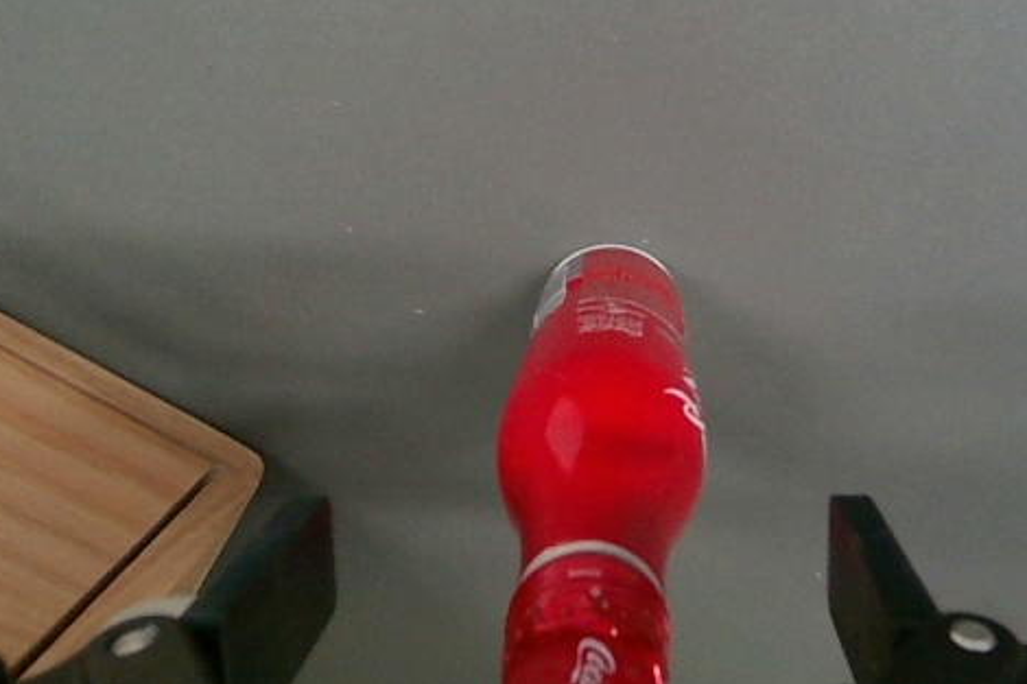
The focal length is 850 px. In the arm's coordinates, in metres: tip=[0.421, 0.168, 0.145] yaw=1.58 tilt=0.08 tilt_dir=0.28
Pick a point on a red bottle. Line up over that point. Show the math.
Red bottle: at (601, 442)
Where the gripper would land: (571, 512)
Gap right in the picture ~ 0.005 m
Gap up in the picture ~ 0.000 m
Picture right, in the arm's axes = (cos(yaw), sin(yaw)) = (cos(1.58), sin(1.58)) = (-0.009, 1.000)
Picture up, in the arm's axes = (-sin(yaw), cos(yaw)) = (-1.000, -0.009)
Move = gap right * picture right + gap up * picture up = 0.005 * (-0.009, 1.000) + 0.000 * (-1.000, -0.009) = (0.000, 0.005) m
Goal = tip + move = (0.421, 0.168) + (0.000, 0.005) = (0.421, 0.173) m
Length of the move = sqrt(0.000**2 + 0.005**2) = 0.005 m
Lined up before the move (within 0.02 m)? 0.005 < 0.02, so yes
